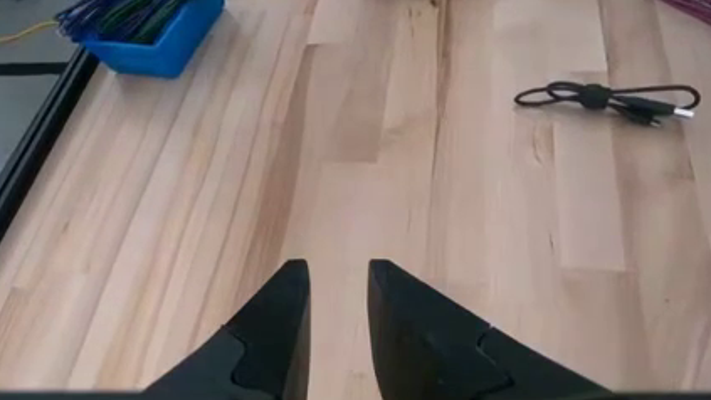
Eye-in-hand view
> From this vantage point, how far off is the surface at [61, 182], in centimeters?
50.6 cm.
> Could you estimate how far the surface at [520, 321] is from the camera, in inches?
14.9 in.
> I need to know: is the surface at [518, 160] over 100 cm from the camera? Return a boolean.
False
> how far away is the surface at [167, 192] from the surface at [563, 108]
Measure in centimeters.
35.0 cm.
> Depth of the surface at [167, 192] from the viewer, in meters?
0.480 m.
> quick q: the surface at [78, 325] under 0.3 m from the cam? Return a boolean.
False
